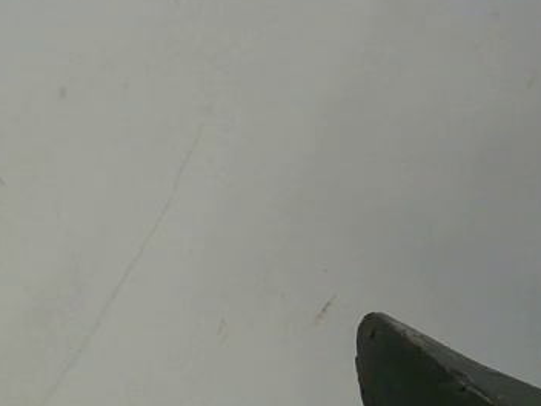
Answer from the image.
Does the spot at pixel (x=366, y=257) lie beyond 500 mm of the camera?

Nope

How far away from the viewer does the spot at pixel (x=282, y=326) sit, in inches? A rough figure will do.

14 in

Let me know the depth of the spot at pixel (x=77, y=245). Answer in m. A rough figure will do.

0.40 m

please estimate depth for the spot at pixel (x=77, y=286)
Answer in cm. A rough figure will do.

39 cm

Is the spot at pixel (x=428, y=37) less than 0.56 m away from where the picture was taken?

Yep

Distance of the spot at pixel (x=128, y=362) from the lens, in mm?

361 mm

